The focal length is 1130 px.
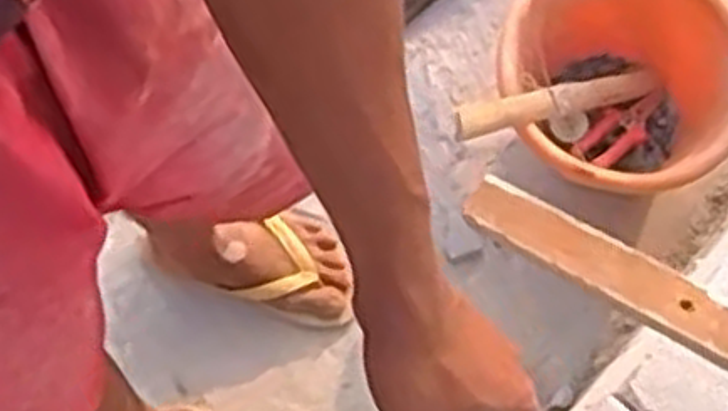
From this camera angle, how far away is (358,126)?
1.356ft

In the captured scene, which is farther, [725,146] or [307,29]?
[725,146]

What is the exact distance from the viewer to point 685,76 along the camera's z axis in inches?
45.22

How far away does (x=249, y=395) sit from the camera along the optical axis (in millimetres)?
1235

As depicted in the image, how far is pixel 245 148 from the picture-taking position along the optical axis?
2.423 feet

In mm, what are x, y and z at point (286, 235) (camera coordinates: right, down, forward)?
(-83, 32, 1227)

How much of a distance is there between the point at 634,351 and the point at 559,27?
56.1 centimetres

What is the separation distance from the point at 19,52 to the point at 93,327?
34.6 centimetres

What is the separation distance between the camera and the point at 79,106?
0.586 meters

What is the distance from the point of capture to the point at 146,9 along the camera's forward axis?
57.7 cm

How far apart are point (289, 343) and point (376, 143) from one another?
0.842 m

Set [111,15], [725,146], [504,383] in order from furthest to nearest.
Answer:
[725,146] > [111,15] > [504,383]

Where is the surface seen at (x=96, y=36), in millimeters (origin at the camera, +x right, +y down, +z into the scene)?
(-131, -83, 567)

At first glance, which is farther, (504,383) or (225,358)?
(225,358)

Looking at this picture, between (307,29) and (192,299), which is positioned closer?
(307,29)

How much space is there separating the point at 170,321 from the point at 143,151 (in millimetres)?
598

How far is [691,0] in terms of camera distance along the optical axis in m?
1.121

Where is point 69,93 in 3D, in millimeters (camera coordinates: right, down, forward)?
(-146, -56, 579)

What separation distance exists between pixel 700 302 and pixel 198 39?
34.0 centimetres

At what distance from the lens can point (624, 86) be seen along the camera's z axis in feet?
4.027

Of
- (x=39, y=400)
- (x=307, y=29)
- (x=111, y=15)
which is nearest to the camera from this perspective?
(x=307, y=29)

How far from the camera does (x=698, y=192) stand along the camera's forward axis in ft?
4.075

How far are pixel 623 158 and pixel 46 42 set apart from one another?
31.13 inches
